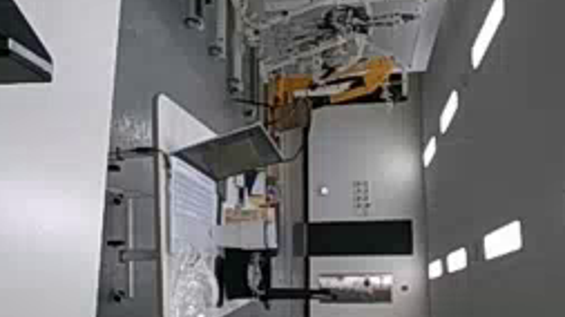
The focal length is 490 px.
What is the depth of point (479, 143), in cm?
593.0
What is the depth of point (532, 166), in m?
4.265
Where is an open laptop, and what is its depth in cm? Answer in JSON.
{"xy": [249, 152], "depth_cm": 127.9}
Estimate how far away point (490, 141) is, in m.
5.512
